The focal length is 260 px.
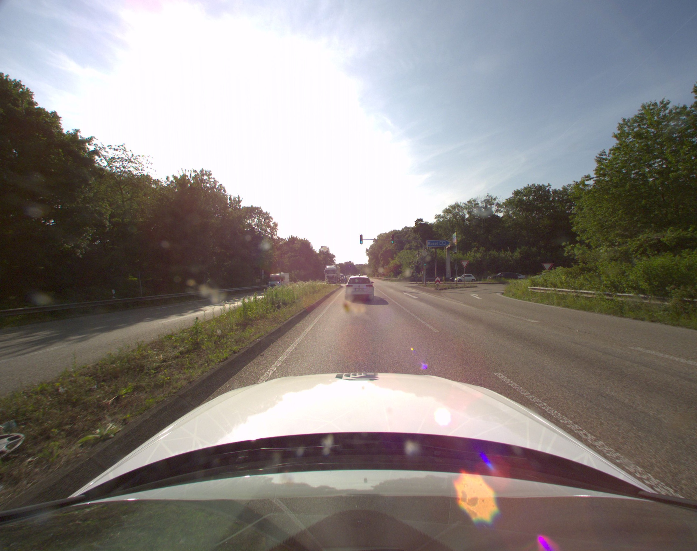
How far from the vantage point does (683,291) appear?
8144mm

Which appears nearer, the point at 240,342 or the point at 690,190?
the point at 240,342

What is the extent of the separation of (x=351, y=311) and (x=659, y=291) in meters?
10.9

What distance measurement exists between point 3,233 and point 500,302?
26.8 m

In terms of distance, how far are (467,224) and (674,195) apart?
6955cm

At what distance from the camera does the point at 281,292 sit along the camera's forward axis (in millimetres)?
14234

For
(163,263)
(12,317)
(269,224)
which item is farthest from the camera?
(269,224)

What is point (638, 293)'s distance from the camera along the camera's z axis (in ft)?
31.9

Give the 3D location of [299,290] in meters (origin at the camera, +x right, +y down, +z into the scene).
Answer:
(-3.36, 1.02, 16.43)

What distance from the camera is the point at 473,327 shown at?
7.49 meters

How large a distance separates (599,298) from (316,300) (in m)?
12.9

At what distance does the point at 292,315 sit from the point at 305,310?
1.65 meters

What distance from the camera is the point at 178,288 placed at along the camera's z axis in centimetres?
2988

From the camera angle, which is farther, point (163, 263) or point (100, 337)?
point (163, 263)

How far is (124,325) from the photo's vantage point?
31.5ft

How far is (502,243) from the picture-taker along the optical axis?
68.2 meters

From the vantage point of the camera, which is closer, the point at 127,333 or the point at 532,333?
the point at 532,333

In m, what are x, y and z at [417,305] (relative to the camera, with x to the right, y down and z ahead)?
(3.20, 1.56, 13.01)

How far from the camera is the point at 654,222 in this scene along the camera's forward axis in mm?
14603

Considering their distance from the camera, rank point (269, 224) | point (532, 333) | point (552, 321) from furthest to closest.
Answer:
point (269, 224), point (552, 321), point (532, 333)

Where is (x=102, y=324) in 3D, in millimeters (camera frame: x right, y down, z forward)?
(-9693, 1934, 10072)

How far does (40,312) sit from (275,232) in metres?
40.6

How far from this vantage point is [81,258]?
2000cm
